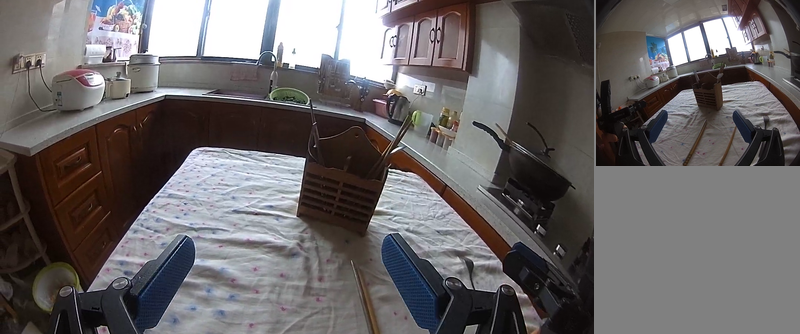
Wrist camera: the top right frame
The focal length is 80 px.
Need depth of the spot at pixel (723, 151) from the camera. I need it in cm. About 17.0 cm from the camera.
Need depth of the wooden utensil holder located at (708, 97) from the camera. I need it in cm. About 39.0 cm from the camera.
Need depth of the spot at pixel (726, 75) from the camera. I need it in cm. About 143.7 cm from the camera.
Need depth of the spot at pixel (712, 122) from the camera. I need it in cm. About 30.9 cm from the camera.
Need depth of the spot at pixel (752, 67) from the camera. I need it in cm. About 94.1 cm from the camera.
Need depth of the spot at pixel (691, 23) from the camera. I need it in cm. About 177.6 cm from the camera.
